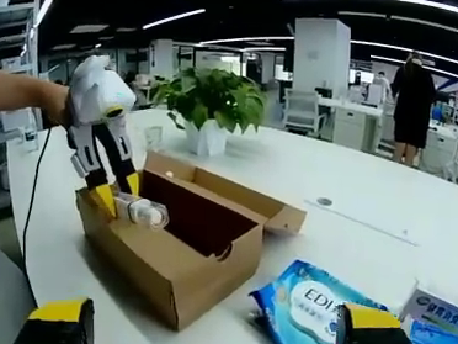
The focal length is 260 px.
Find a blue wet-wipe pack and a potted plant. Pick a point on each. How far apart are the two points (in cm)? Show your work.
Blue wet-wipe pack: pixel (299, 302), depth ≈ 27.8 cm
Potted plant: pixel (216, 100), depth ≈ 78.1 cm
Difference in the image plane ≈ 41.0 cm
Depth difference = 78.1 - 27.8 = 50.3 cm
Distance = √(difference in the image plane² + depth difference²) = √(41.0² + 50.3²) = 64.9 cm
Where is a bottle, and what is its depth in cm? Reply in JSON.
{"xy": [142, 211], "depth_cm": 28.7}
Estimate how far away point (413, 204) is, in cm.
57.3
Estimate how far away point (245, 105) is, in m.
0.798
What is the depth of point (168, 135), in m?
1.161
